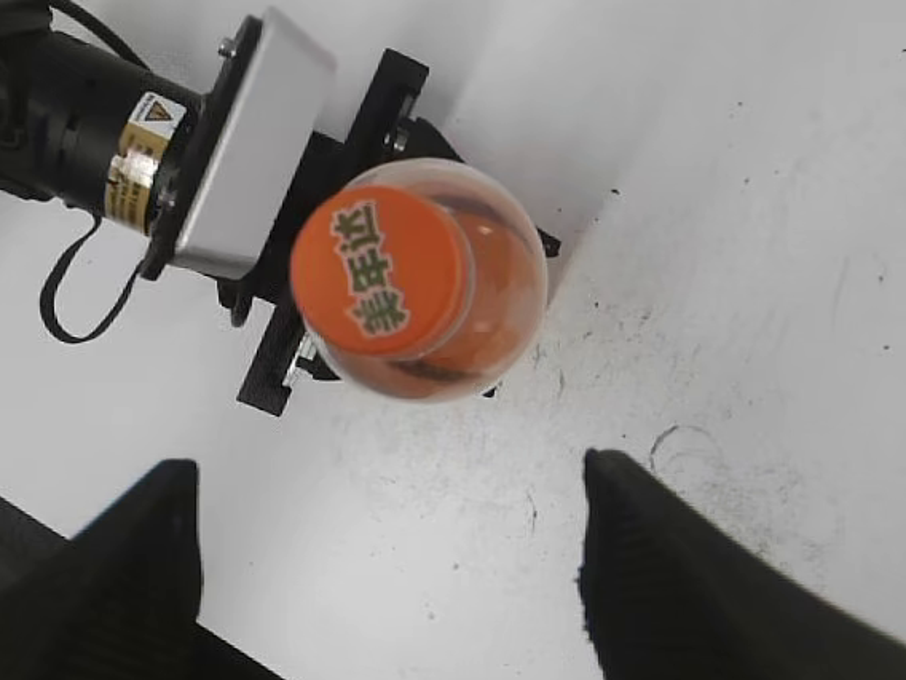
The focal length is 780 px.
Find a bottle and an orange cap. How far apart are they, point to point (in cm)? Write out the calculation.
Bottle: at (418, 272), depth ≈ 13.2 cm
Orange cap: at (380, 275), depth ≈ 13.2 cm
Difference across the image ≈ 0.6 cm
Depth difference = 13.2 - 13.2 = 0.0 cm
Straight-line distance = sqrt(difference across the image^2 + depth difference^2) = sqrt(0.6^2 + 0.0^2) = 0.6 cm
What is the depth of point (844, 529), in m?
0.34
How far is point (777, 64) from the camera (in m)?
0.34
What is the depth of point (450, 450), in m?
0.37
